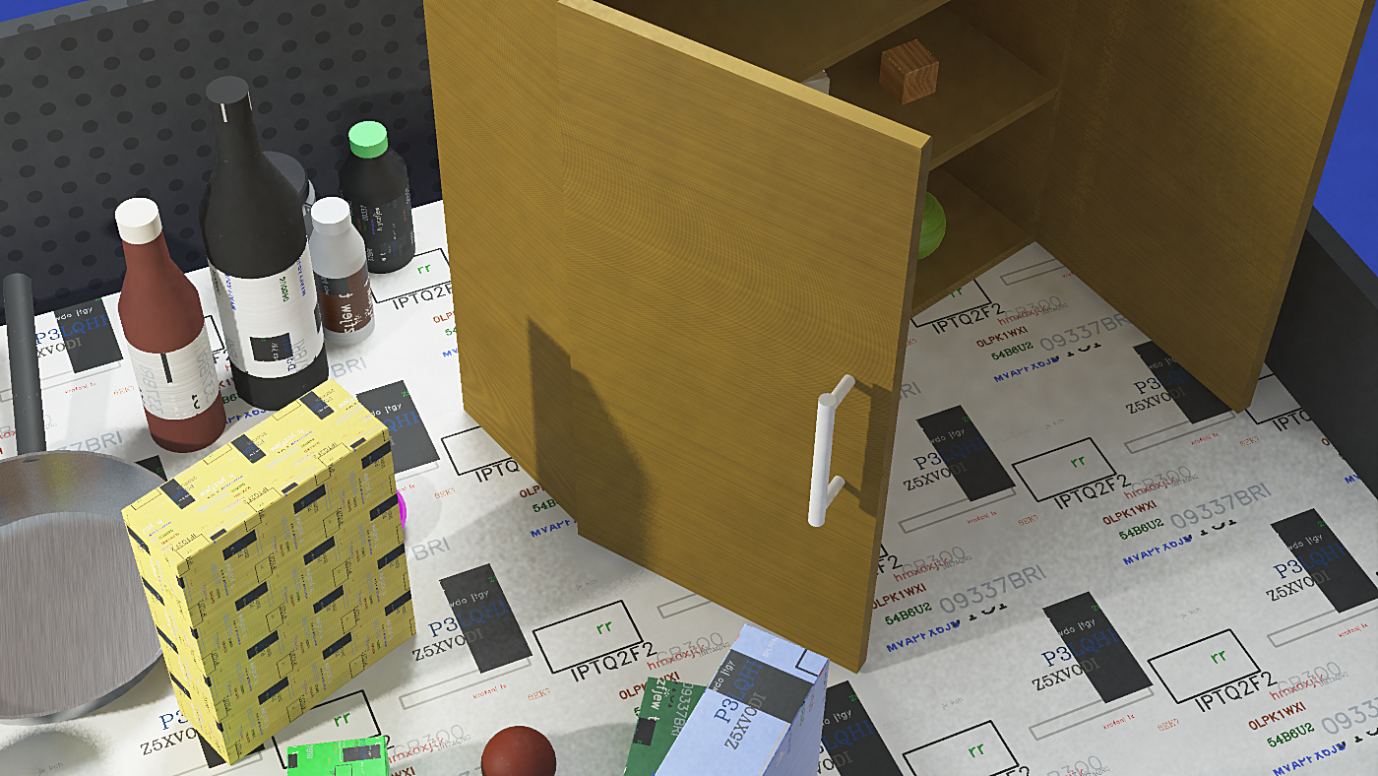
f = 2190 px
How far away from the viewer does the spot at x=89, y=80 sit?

I'd estimate 1.76 m.

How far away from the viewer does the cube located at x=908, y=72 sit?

I'd estimate 1.70 m.

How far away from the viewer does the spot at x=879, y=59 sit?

I'd estimate 1.76 m.

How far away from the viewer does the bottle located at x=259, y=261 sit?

I'd estimate 1.61 m.

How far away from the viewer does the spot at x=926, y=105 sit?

I'd estimate 1.72 m.

